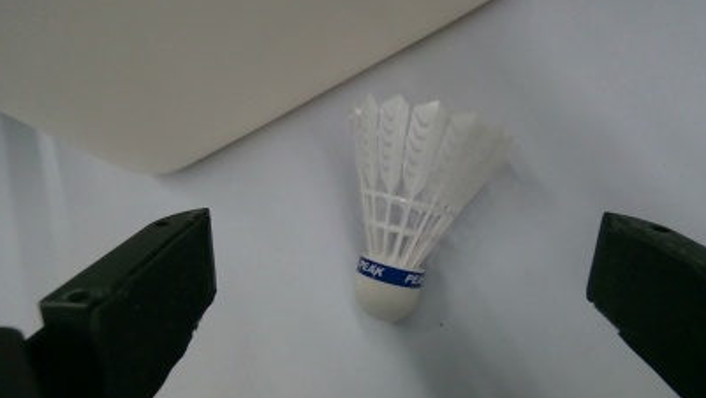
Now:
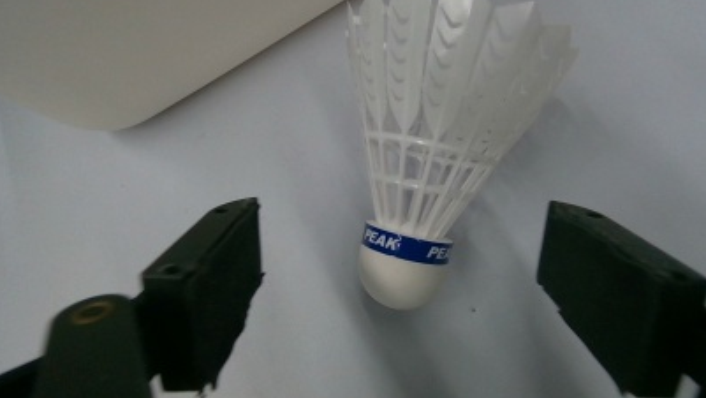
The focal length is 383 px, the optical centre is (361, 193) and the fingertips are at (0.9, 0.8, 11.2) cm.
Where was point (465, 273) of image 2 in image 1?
[435, 296]
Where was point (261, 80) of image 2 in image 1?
[278, 138]
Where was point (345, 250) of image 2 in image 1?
[343, 276]
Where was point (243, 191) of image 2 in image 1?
[261, 227]
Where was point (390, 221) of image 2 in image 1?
[378, 255]
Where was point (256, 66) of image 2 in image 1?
[274, 126]
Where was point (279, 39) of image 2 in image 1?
[295, 109]
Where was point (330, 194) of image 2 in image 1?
[331, 232]
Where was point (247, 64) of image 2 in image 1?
[267, 124]
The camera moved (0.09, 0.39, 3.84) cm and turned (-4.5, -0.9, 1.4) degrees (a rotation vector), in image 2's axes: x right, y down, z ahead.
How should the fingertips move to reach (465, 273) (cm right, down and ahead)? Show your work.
Match in image 1: (435, 296)
Lens distortion: small
Corrected for the turn = (435, 296) rotated by (4.5, 0.9, -1.4) degrees = (442, 263)
Parallax in x = 442 − 465 = -23 px
Pixels from centre = 442 − 361 = 81 px
Depth = (focal length × move right − pixels from centre × move ahead) ÷ parallax = (383 × 0.09 − 81 × 3.84) ÷ (-23) = (34.47 − 311.04) ÷ (-23) = -276.57 ÷ (-23) = 12.0 cm
Right of the camera = (x − centre x) × depth ÷ focal length = (465 − 361) × 12.0 ÷ 383 = 3.3 cm
Down from the camera = (y − centre y) × depth ÷ focal length = (273 − 193) × 12.0 ÷ 383 = 2.5 cm
From the fingertips = (right, down, depth) − fingertips = (3.3, 2.5, 12.0) − (0.9, 0.8, 11.2) = (2.4, 1.7, 0.8) cm
Would closing now pinch that exact spot? no
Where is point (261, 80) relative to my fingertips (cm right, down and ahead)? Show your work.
Match in image 1: (278, 138)
Lens distortion: small
Corrected for the turn = (278, 138) rotated by (4.5, 0.9, -1.4) degrees = (281, 109)
Parallax in y = 109 − 80 = 29 px
Pixels from centre = 109 − 193 = -84 px
Depth = (focal length × move down − pixels from centre × move ahead) ÷ parallax = (383 × 0.39 − (-84) × 3.84) ÷ 29 = (149.37 − (-322.56)) ÷ 29 = 471.93 ÷ 29 = 16.3 cm
Right of the camera = (x − centre x) × depth ÷ focal length = (261 − 361) × 16.3 ÷ 383 = -4.3 cm
Down from the camera = (y − centre y) × depth ÷ focal length = (80 − 193) × 16.3 ÷ 383 = -4.8 cm
From the fingertips = (right, down, depth) − fingertips = (-4.3, -4.8, 16.3) − (0.9, 0.8, 11.2) = (-5.2, -5.6, 5.1) cm
Would closing now pinch that exact spot? no
